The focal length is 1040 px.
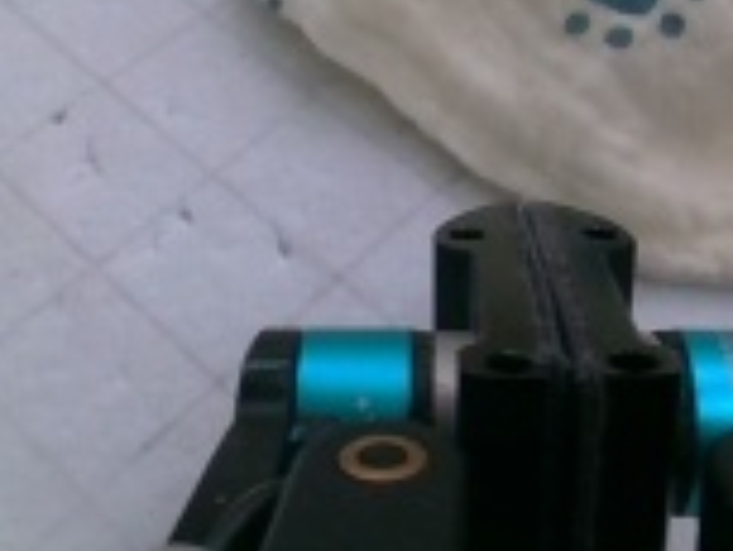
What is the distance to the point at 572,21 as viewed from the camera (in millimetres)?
149

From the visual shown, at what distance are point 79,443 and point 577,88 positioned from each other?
0.084m

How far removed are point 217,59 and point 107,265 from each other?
0.038 metres

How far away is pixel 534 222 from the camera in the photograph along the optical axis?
102 mm

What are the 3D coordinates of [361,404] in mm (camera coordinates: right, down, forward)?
(0, 10, 83)

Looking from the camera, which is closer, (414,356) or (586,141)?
(414,356)

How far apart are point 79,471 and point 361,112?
6.3 centimetres

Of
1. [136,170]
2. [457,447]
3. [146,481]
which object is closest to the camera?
[457,447]

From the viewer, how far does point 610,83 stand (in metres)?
0.149

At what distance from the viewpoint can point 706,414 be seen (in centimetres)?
7.9

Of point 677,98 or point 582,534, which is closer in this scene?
point 582,534

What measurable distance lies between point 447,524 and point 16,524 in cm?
6.9

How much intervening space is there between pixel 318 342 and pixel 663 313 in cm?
6.3

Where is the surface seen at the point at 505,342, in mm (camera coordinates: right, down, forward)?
(11, 5, 80)

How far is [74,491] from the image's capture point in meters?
0.120

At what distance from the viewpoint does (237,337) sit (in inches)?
5.11

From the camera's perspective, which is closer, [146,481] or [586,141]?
[146,481]

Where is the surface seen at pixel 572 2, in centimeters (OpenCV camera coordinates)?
(3.0, -4.0, 14.8)

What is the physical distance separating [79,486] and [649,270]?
75 millimetres

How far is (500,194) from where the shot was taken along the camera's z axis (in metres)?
0.143

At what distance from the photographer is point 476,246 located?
3.75 inches

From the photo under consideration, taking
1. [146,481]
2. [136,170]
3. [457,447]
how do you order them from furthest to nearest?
[136,170] → [146,481] → [457,447]

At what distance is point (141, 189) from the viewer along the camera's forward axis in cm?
14.1
